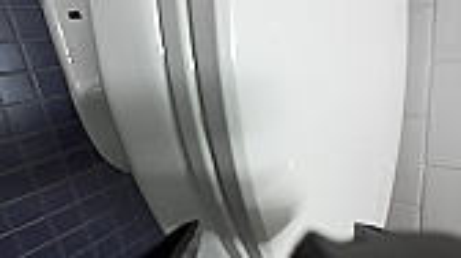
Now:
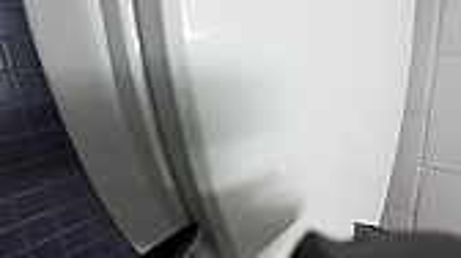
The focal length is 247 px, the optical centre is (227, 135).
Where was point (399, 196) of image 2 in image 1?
[404, 192]
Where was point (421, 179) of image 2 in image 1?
[424, 177]
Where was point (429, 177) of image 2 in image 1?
[432, 173]
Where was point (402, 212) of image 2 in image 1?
[408, 207]
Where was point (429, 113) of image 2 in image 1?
[429, 116]
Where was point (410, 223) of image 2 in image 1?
[417, 217]
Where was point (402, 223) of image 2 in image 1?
[409, 217]
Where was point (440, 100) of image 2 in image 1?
[436, 103]
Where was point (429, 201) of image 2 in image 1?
[432, 195]
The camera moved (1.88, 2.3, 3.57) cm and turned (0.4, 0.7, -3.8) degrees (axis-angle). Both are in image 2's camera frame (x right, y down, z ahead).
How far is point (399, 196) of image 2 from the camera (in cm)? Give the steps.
Same point in image 1: (404, 192)
Lens distortion: small
With the camera's turn undone = (404, 192) rotated by (-0.4, -0.7, 3.8) degrees = (396, 205)
Shift in y = 205 - 196 = 9 px, too small to triangulate
Estimated depth ≈ 38.5 cm
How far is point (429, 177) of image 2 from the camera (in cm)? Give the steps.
Same point in image 1: (432, 173)
Lens distortion: small
With the camera's turn undone = (432, 173) rotated by (-0.4, -0.7, 3.8) degrees = (424, 188)
Shift in y = 188 - 177 = 11 px
Pixels from centre = 188 - 135 = 53 px
Depth = (focal length * move down - pixels from centre * move ahead) / shift = (247 * 2.3 - 53 * 3.57) / 11 = (568.1 - 189.21) / 11 = 378.89 / 11 = 34.4 cm
